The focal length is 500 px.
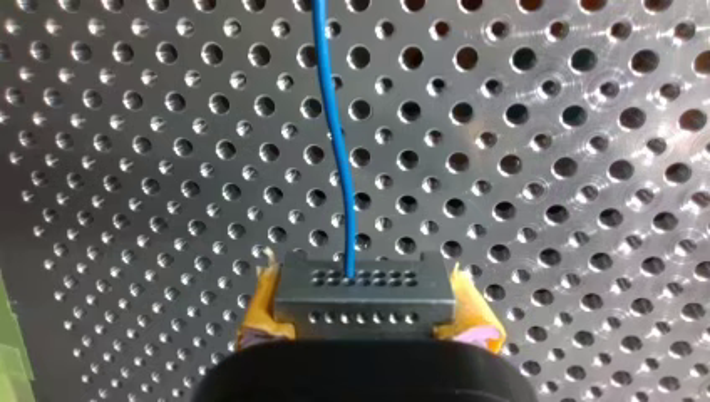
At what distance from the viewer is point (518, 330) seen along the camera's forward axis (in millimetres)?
232

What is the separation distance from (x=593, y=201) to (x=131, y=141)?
19.9 cm

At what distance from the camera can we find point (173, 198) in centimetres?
23.8

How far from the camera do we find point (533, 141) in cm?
19.6

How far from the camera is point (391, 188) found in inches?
8.43

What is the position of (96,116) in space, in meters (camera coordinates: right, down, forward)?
(-0.117, -0.044, 0.227)

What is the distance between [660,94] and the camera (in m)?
0.180

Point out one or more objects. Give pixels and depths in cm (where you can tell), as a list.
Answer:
- blue cable (335, 126)
- dark grey connector (364, 290): 11.7 cm

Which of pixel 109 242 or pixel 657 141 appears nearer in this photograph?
pixel 657 141

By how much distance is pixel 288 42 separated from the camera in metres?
0.196

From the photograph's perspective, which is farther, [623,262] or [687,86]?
[623,262]

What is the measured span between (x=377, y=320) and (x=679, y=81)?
0.142 meters

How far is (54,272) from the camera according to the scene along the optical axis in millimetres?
273

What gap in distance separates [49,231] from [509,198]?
22.9 centimetres

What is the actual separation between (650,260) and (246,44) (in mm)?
188

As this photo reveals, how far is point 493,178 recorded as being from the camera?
0.204m

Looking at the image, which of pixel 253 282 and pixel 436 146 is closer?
pixel 436 146

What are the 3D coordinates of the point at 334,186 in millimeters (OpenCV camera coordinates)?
(-10, -12, 219)
